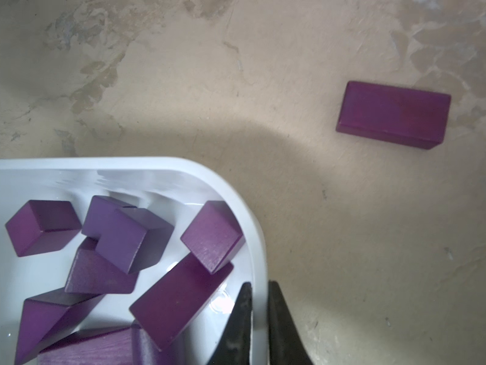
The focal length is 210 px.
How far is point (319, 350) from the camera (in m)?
0.13
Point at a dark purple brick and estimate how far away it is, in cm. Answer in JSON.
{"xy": [394, 114], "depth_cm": 12.7}
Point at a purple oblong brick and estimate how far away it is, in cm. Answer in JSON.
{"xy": [104, 204], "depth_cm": 15.4}
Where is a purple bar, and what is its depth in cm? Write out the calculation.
Pixel: (169, 306)
Opposite edges: (162, 277), (200, 310)
Span in the image = √((200 − 162)² + (310 − 277)²) = 50 px
Real span ≈ 3.0 cm
Depth = focal length × real span / span in the image = 210 × 3.0 / 50 = 12.6 cm
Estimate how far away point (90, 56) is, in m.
0.20
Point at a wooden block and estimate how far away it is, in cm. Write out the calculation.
Pixel: (43, 226)
Opposite edges: (39, 200), (47, 252)
Span in the image = √((47 − 39)² + (252 − 200)²) = 53 px
Real span ≈ 4.0 cm
Depth = focal length × real span / span in the image = 210 × 4.0 / 53 = 15.8 cm
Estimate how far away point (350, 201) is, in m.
0.14
